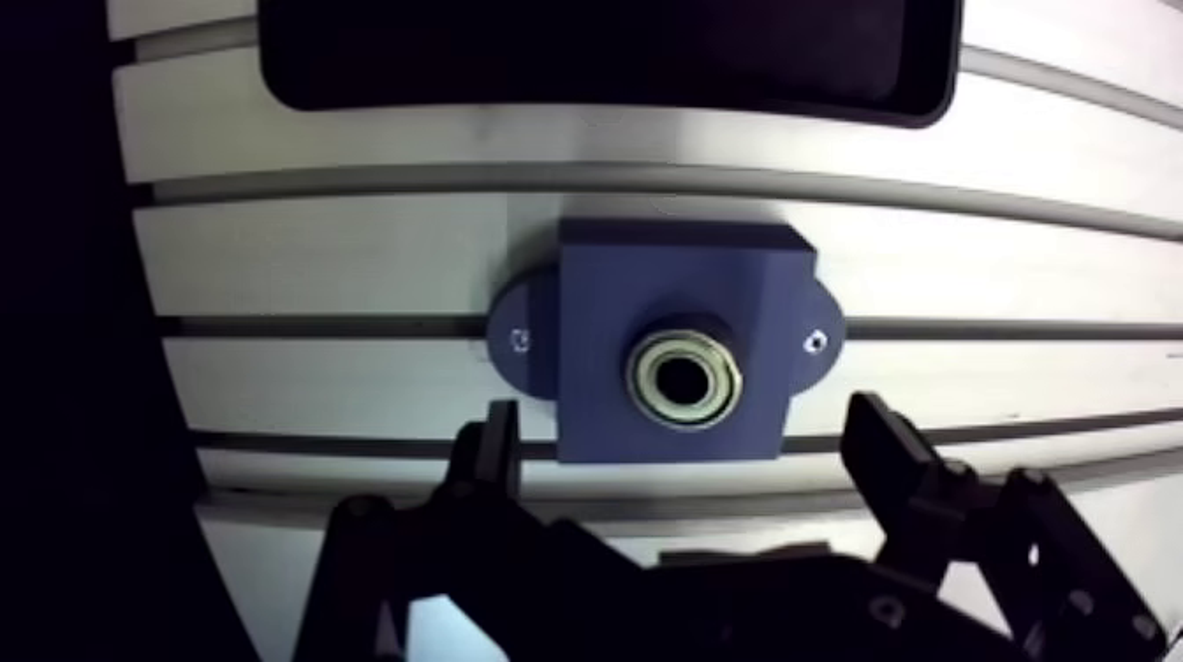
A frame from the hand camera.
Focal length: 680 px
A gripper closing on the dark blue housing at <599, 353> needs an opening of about 8.0 cm.
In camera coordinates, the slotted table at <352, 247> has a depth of 20.7 cm.
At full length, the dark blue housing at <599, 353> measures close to 11.9 cm.
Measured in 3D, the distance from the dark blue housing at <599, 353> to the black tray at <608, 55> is 8.5 cm.
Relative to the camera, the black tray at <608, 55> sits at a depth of 16.8 cm.
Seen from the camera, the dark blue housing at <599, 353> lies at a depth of 20.0 cm.
